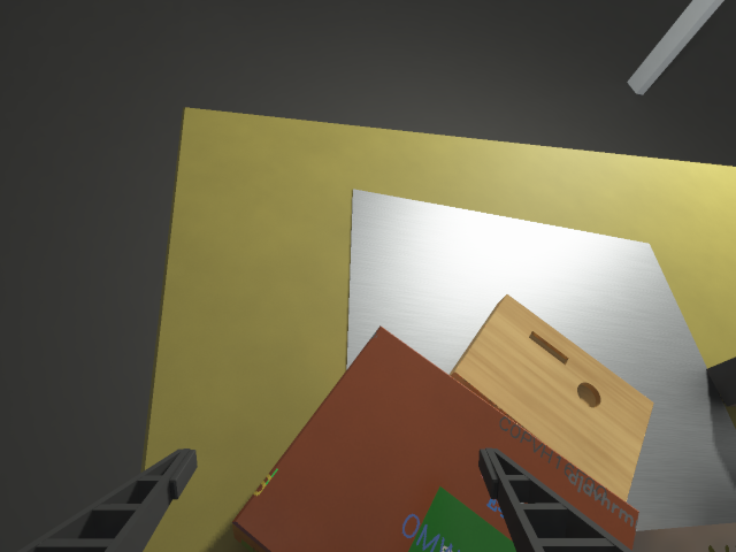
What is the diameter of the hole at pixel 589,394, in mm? 17 mm
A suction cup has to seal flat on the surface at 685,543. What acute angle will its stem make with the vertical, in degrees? 90°
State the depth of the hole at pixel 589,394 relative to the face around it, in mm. 5 mm
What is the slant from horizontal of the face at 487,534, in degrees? 0°
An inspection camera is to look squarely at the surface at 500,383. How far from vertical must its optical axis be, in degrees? 0°
